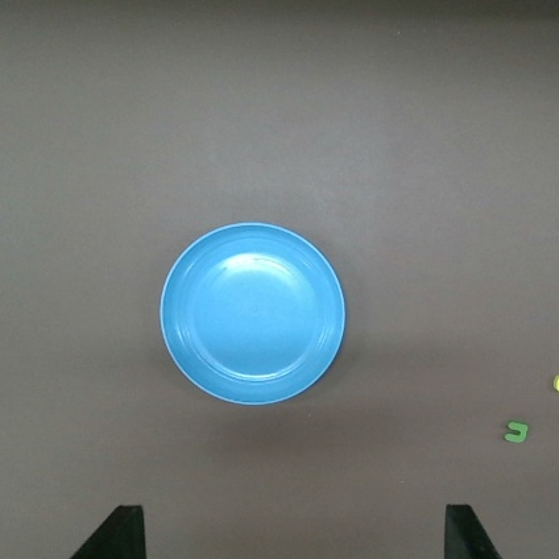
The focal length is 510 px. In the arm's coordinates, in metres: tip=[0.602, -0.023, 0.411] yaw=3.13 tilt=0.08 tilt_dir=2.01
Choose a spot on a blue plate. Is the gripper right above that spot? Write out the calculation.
Blue plate: pixel (255, 315)
Spot straight below the gripper: (306, 320)
Gap right in the picture ≈ -0.057 m
Gap up in the picture ≈ 0.006 m
Picture right, in the arm's axes = (cos(yaw), sin(yaw)) = (cos(3.13), sin(3.13)) = (-1.000, 0.012)
Picture up, in the arm's axes = (-sin(yaw), cos(yaw)) = (-0.012, -1.000)
Move = gap right × picture right + gap up × picture up = -0.057 × (-1.000, 0.012) + 0.006 × (-0.012, -1.000) = (0.057, -0.007) m
Goal = tip + move = (0.602, -0.023) + (0.057, -0.007) = (0.659, -0.030) m
Distance to move = √(0.057² + (-0.007)²) = 0.057 m
Lined up (within 0.02 m)? 0.057 ≥ 0.02, so no
